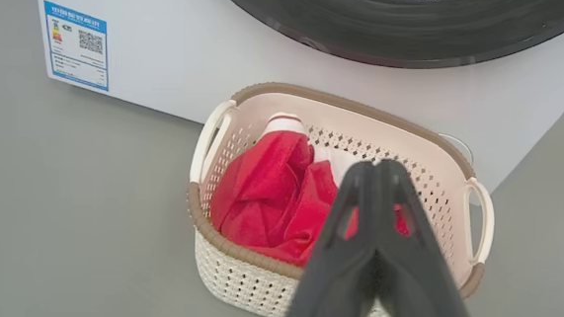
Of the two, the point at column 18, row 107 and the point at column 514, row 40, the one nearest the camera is the point at column 514, row 40.
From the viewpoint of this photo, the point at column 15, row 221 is 21.1 inches away.
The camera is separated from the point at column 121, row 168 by 23.5 inches.
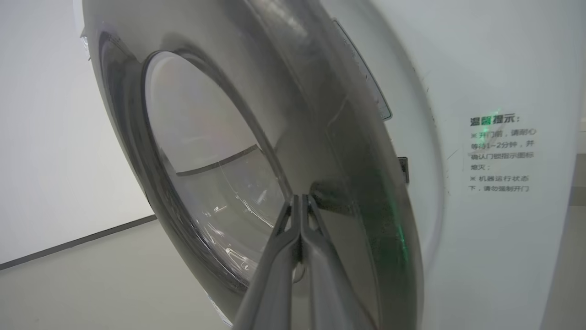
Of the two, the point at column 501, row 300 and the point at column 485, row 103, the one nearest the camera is the point at column 485, row 103.
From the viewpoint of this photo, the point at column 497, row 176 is 4.6 inches away.
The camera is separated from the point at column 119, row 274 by 40.4 inches.
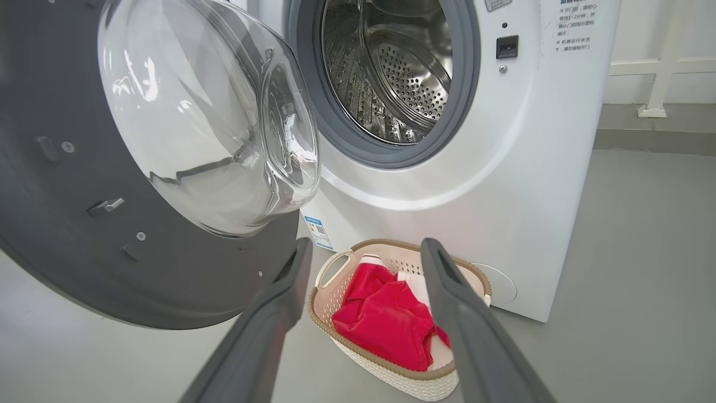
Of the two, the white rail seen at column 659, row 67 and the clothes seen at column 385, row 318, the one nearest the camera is the clothes.
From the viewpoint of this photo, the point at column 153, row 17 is 8.9 inches away.
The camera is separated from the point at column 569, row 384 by 15.8 inches.
